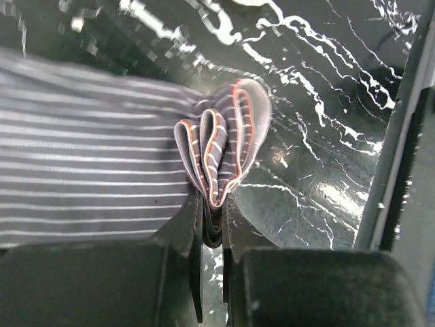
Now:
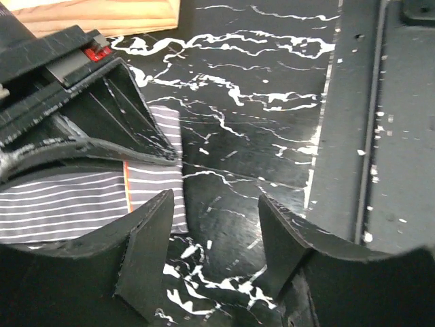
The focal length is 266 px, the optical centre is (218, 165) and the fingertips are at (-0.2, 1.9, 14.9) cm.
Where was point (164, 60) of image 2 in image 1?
[257, 25]
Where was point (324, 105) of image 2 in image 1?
[379, 157]
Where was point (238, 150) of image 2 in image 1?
[313, 174]
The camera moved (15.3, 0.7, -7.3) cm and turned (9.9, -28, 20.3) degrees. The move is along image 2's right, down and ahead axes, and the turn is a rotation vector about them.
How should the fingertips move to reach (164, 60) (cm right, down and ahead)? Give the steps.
Match in image 1: (257, 25)
Lens distortion: small
With the camera's turn undone = (257, 25) rotated by (-9.9, 28, -20.3) degrees = (347, 33)
Disparity in x = 347 - 164 = 183 px
Pixels from centre = 347 - 218 = 129 px
Depth = (focal length × move right - pixels from centre × move ahead) / disparity = (266 × 15.3 - 129 × (-7.3)) / 183 = (4069.8 - (-941.7)) / 183 = 5011.5 / 183 = 27.4 cm
Right of the camera = (x - centre x) × depth / focal length = (164 - 218) × 27.4 / 266 = -5.6 cm
Down from the camera = (y - centre y) × depth / focal length = (60 - 165) × 27.4 / 266 = -10.8 cm
From the fingertips = (right, down, depth) - fingertips = (-5.6, -10.8, 27.4) - (-0.2, 1.9, 14.9) = (-5.4, -12.7, 12.5) cm
Between the fingers? no
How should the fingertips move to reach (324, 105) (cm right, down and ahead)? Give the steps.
Match in image 1: (379, 157)
Lens distortion: small
With the camera's turn undone = (379, 157) rotated by (-9.9, 28, -20.3) degrees = (638, 90)
Disparity in x = 638 - 324 = 314 px
Pixels from centre = 638 - 218 = 420 px
Depth = (focal length × move right - pixels from centre × move ahead) / disparity = (266 × 15.3 - 420 × (-7.3)) / 314 = (4069.8 - (-3066)) / 314 = 7135.8 / 314 = 22.7 cm
Right of the camera = (x - centre x) × depth / focal length = (324 - 218) × 22.7 / 266 = 9.0 cm
Down from the camera = (y - centre y) × depth / focal length = (105 - 165) × 22.7 / 266 = -5.1 cm
From the fingertips = (right, down, depth) - fingertips = (9.0, -5.1, 22.7) - (-0.2, 1.9, 14.9) = (9.2, -7.0, 7.8) cm
Between the fingers? no
